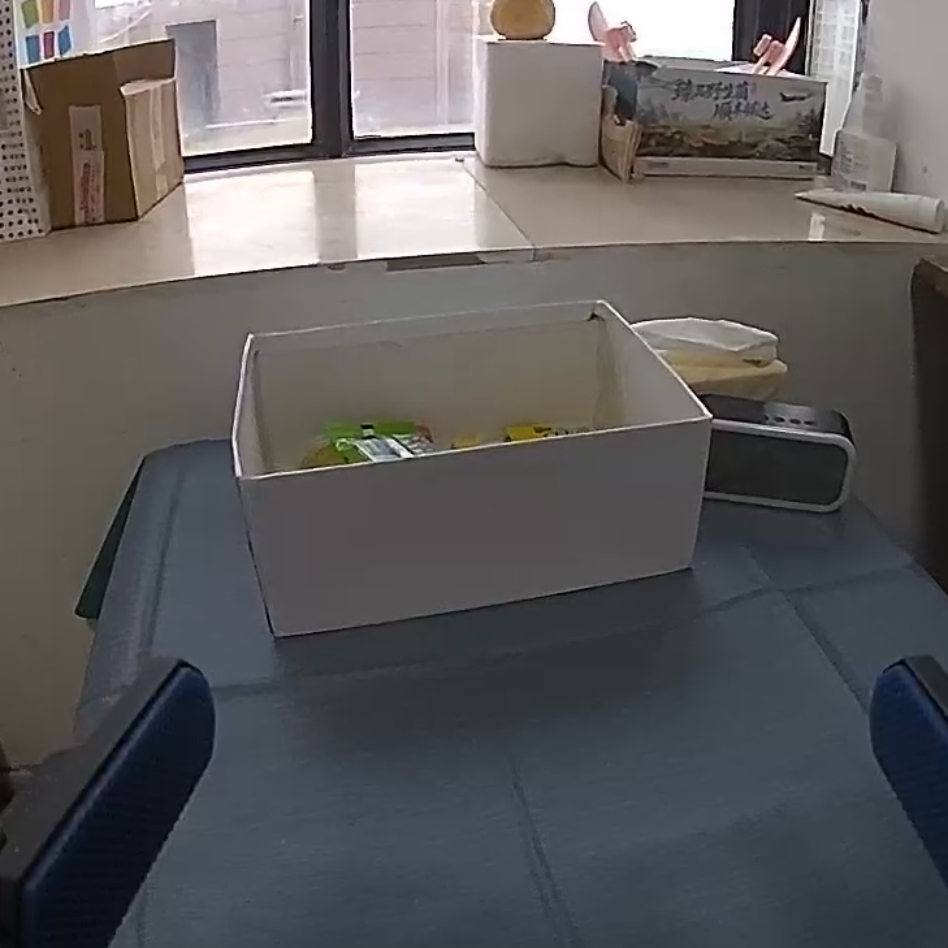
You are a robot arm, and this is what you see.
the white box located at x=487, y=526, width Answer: 275 mm
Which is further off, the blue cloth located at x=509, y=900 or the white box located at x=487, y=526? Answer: the white box
